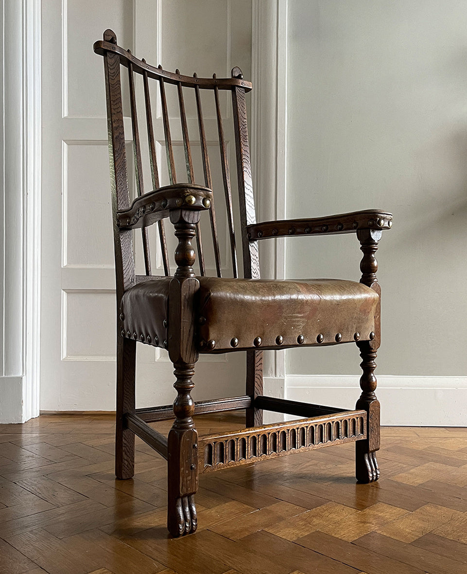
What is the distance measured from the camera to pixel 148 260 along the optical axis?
1490mm

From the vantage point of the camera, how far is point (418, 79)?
2.04 m

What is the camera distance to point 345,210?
206cm

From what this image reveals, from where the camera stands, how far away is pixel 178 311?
1.04 metres

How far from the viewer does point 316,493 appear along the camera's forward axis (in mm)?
1322

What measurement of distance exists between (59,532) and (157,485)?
321 millimetres

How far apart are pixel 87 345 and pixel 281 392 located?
78 centimetres

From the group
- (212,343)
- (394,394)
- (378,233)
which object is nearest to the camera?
(212,343)

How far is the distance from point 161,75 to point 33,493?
1.13 metres

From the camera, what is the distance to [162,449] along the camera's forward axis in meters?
1.15

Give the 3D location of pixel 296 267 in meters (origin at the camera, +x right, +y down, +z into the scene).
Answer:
(0.23, -0.07, 2.07)

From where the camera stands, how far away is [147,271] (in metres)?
1.46

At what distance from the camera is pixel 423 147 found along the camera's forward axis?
6.69 ft

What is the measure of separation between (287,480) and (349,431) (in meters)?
0.22

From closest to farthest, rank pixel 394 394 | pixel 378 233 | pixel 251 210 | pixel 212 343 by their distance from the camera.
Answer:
pixel 212 343 → pixel 378 233 → pixel 251 210 → pixel 394 394

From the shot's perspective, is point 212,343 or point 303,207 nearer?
point 212,343

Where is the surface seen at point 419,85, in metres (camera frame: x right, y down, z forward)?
(0.67, -0.73, 2.04)

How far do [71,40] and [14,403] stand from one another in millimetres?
1397

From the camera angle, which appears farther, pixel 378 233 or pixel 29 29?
pixel 29 29

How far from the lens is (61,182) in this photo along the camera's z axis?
2.18m

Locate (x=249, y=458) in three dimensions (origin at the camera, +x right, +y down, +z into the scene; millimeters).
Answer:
(33, 359, 1175)

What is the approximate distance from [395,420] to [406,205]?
0.77 m

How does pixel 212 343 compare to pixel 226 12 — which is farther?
pixel 226 12
